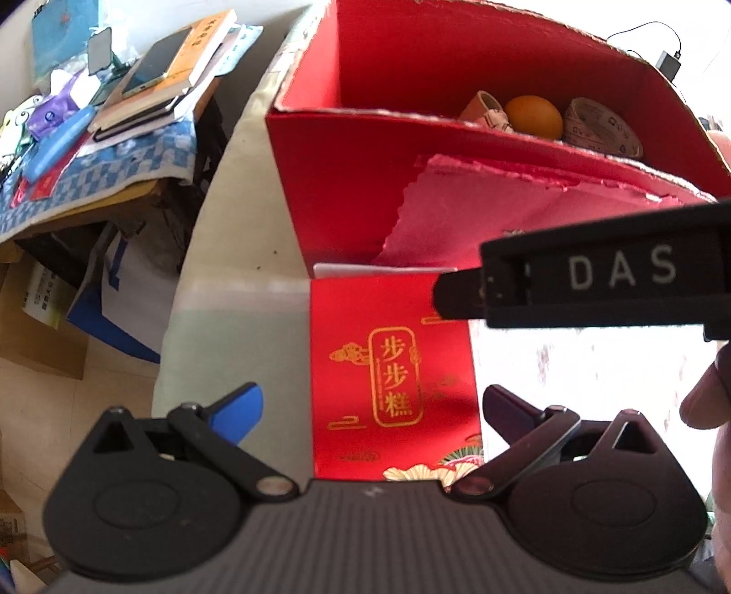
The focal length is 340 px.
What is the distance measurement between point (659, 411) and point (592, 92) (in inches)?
11.35

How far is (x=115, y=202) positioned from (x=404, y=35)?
323 millimetres

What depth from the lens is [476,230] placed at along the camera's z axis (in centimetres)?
15.5

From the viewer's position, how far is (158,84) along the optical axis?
0.938ft

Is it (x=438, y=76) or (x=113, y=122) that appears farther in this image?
(x=113, y=122)

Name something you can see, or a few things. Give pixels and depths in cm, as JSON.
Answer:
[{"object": "side table", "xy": [114, 151], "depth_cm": 29.5}]

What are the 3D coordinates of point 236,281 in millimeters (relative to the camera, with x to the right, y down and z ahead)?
(-96, -15, 217)

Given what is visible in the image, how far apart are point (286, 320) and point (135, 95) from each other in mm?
375

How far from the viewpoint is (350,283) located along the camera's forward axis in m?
0.172

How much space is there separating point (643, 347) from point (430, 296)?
190 mm

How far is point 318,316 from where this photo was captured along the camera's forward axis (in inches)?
6.49

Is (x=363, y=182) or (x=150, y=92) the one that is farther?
(x=150, y=92)

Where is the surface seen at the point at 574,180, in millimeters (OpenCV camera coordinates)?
(79, -49, 113)

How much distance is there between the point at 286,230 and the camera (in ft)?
0.764

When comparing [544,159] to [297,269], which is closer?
[544,159]

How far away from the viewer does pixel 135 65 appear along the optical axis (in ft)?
1.075

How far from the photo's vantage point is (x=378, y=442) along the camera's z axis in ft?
0.464

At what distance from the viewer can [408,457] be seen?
0.456 ft
